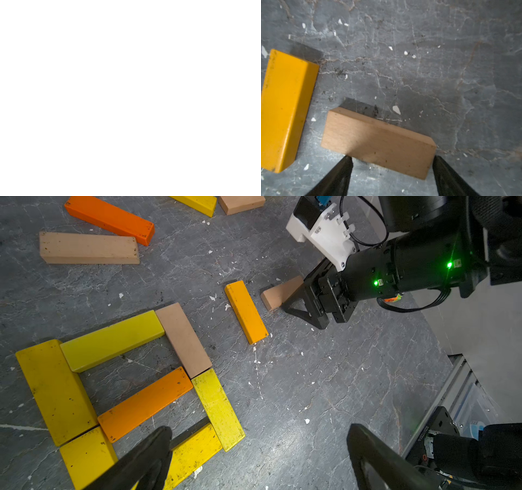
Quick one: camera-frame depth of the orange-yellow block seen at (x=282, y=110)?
8.9 cm

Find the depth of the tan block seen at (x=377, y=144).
8.7 cm

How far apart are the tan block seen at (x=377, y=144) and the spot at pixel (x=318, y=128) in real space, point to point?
6.1 cm

